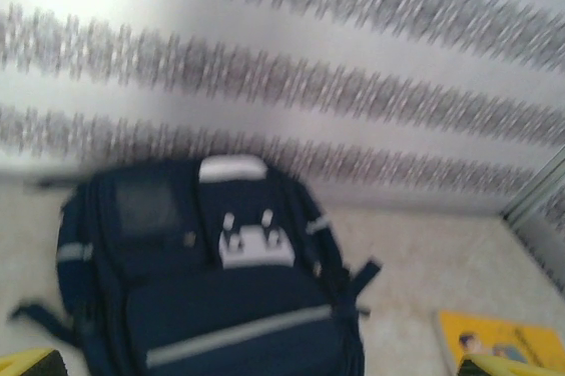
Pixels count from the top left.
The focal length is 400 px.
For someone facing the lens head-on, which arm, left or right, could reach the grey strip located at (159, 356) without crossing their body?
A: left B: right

B

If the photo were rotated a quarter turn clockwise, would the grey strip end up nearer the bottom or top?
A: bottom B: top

B

